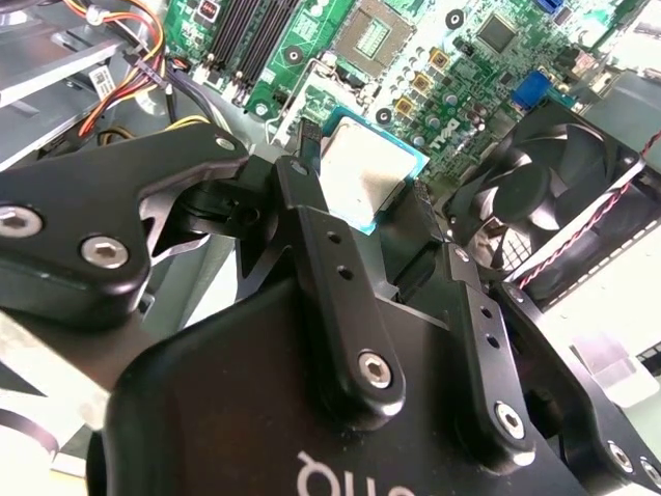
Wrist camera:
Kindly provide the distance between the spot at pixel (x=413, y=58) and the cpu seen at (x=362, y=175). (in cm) They're about 16.3 cm apart.
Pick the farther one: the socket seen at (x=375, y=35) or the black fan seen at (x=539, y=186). Probably the socket.
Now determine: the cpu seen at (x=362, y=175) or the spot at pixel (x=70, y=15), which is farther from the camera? The spot at pixel (x=70, y=15) is farther.
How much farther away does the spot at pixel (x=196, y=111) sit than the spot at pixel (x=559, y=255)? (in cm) I'd say 11.0 cm.
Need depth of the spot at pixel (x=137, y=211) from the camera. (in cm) 7.6 cm or so.
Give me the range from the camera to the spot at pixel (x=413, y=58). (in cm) Approximately 27.1 cm.
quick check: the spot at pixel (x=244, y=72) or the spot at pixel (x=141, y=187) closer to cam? The spot at pixel (x=141, y=187) is nearer the lens.
